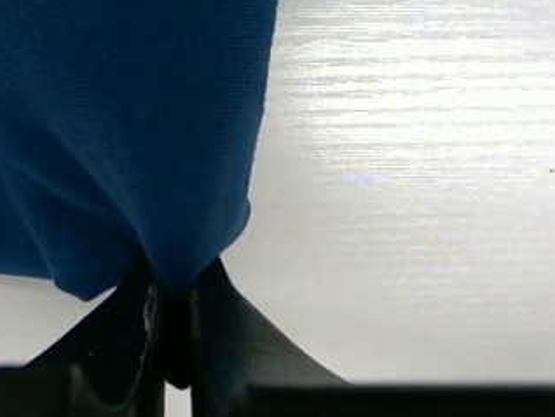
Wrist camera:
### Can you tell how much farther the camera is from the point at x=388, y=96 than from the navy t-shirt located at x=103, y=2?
0.071 m

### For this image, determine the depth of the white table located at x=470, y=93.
0.189 m

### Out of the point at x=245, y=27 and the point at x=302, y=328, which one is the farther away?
The point at x=302, y=328

